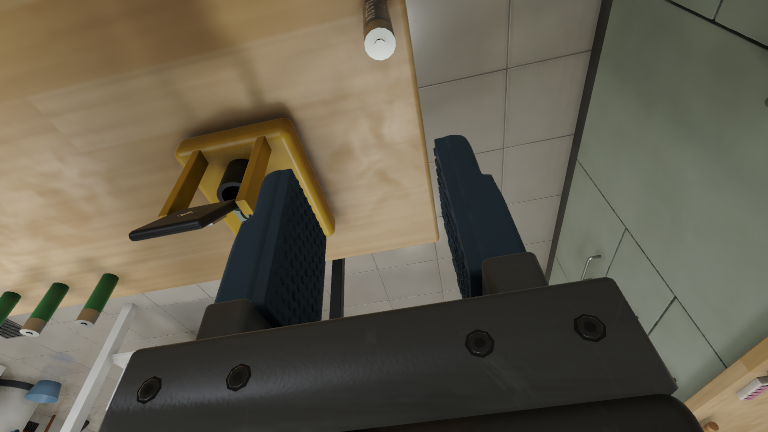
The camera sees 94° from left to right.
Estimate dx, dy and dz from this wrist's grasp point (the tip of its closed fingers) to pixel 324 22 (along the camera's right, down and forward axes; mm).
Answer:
(-29, -99, 68)

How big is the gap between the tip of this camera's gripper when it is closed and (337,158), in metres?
0.14

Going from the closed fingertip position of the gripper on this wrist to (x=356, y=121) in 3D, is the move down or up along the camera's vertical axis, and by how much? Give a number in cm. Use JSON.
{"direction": "up", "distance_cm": 5.6}

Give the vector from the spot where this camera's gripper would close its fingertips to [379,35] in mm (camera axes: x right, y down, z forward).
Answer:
(2, -72, 28)

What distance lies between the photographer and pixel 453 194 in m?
0.10

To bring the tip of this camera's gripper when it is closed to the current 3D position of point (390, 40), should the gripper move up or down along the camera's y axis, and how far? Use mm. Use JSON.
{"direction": "up", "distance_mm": 71}

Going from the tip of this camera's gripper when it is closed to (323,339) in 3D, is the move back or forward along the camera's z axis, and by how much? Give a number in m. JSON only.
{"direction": "back", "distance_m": 0.065}

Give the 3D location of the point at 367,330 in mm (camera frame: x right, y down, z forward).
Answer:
(-3, 21, 66)

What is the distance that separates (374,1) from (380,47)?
40 mm

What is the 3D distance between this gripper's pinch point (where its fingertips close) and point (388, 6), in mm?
124

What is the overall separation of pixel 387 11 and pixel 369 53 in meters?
0.03

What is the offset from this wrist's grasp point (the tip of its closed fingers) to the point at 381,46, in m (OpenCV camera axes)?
(0.003, -0.068, 0.030)

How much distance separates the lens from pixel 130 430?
6.2cm

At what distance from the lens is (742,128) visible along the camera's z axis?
609mm

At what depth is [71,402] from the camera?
2846 millimetres

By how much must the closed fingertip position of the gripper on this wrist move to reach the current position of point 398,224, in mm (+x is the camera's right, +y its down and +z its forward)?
(17, 15, 188)

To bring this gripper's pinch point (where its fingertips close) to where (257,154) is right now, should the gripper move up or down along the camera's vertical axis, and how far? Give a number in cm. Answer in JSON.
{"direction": "up", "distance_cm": 2.8}

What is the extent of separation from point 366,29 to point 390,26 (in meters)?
0.01

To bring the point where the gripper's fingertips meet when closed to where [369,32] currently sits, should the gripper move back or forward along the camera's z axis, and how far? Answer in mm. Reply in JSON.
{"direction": "forward", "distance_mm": 27}

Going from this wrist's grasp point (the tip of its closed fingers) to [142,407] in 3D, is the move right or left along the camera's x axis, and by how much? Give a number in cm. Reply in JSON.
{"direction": "left", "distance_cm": 4.0}
